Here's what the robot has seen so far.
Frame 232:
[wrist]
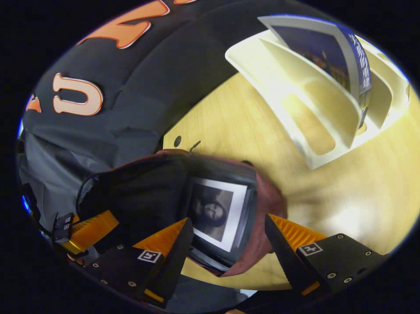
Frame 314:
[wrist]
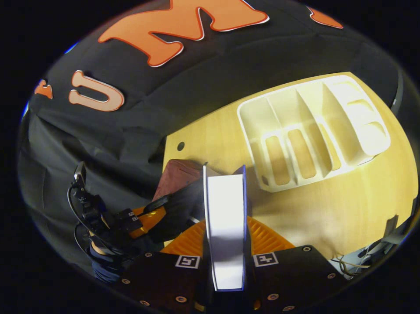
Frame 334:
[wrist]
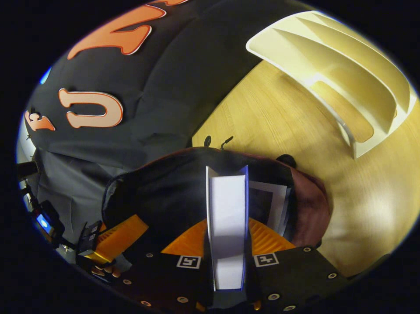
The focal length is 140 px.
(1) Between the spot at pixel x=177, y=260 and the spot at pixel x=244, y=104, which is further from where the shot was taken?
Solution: The spot at pixel x=244, y=104
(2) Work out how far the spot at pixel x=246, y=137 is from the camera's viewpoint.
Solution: Roughly 38.3 cm
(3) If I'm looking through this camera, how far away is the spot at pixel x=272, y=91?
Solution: Roughly 32.1 cm
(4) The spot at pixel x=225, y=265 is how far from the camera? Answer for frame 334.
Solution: Roughly 9.7 cm
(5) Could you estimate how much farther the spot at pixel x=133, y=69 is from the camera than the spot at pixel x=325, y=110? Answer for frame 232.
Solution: Roughly 10.0 cm
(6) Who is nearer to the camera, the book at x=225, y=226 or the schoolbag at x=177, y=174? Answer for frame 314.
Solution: The book
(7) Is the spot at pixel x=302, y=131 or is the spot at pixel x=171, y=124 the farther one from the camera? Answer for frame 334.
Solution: The spot at pixel x=171, y=124
